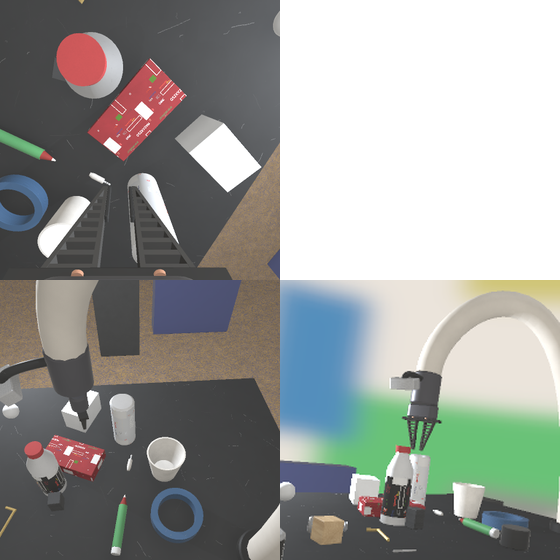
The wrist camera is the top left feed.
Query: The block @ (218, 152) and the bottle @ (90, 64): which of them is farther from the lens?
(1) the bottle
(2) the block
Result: (2)
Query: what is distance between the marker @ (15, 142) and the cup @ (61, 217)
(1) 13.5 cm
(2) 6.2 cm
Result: (1)
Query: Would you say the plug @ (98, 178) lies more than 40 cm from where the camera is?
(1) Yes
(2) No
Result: (2)
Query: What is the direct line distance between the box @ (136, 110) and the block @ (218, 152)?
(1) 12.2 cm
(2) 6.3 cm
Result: (1)
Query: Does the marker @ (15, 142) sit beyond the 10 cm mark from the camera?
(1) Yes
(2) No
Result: (1)
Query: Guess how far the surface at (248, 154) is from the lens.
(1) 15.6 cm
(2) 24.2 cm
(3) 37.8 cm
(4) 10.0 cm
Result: (2)
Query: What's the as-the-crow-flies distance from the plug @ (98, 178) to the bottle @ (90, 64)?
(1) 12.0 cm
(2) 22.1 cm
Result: (2)
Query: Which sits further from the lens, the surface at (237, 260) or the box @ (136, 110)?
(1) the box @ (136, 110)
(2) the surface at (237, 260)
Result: (2)
